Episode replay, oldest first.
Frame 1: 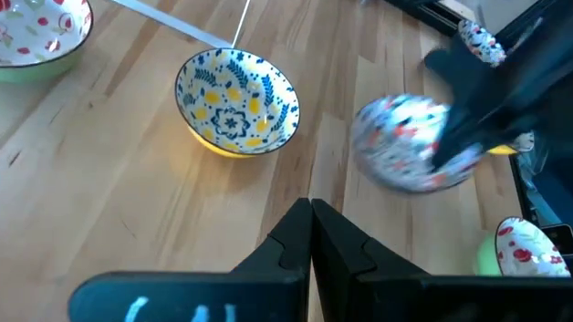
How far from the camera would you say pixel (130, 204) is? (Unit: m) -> 0.253
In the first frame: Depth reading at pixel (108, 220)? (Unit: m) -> 0.241
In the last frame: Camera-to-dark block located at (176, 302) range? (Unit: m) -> 0.035
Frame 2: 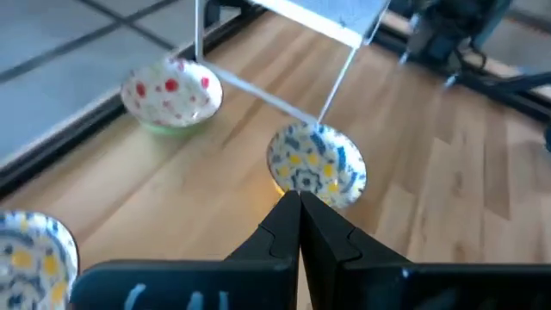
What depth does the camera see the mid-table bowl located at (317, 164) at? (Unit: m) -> 0.373
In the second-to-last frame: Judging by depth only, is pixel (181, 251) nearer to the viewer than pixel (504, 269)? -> Yes
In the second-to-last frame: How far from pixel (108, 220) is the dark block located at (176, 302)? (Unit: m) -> 0.248
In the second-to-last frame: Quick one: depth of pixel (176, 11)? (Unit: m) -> 0.370
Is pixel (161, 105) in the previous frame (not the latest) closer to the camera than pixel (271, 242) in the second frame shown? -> No
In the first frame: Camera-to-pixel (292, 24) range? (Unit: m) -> 0.448
